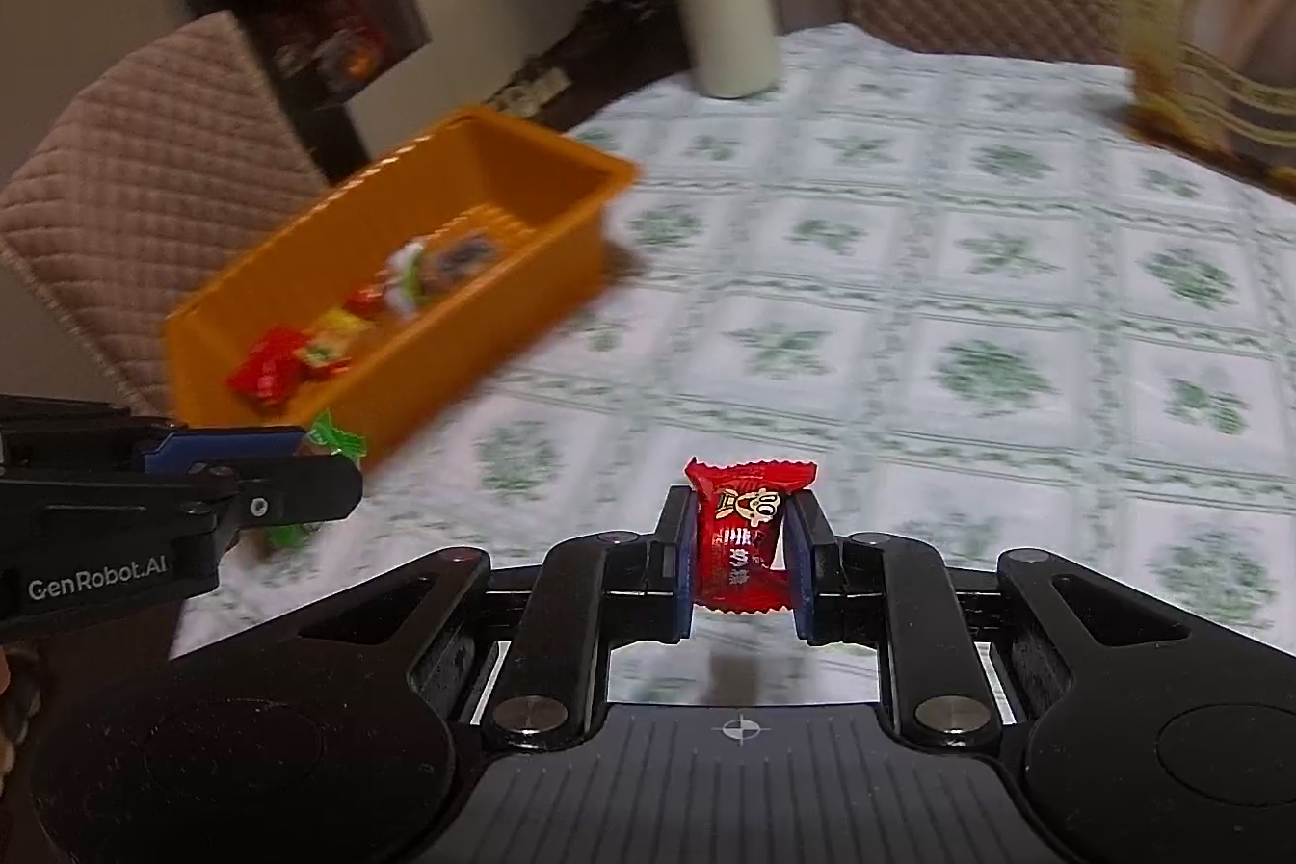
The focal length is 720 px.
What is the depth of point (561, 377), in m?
0.350
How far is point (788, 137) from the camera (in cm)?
47.2
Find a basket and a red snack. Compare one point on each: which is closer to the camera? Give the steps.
Basket: at (509, 178), depth ≈ 45.1 cm
Red snack: at (739, 500), depth ≈ 14.0 cm
Depths: 14.0 < 45.1
Closer to the camera: red snack
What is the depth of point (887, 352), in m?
0.325
